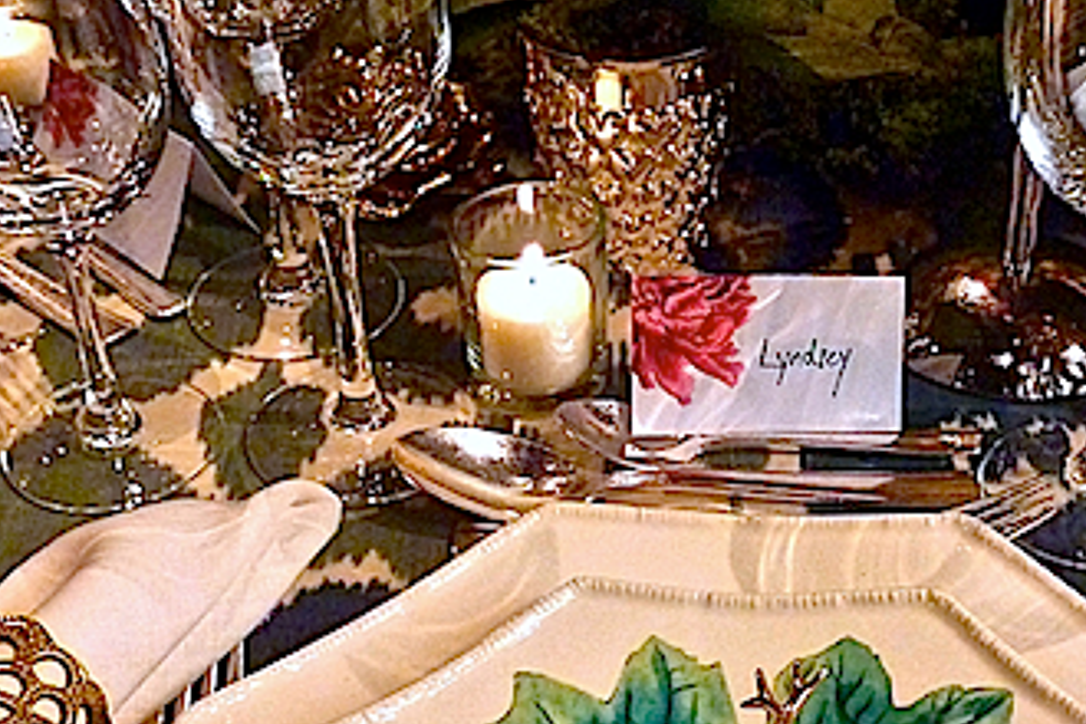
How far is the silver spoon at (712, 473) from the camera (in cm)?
62.1
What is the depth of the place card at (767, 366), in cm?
62.5
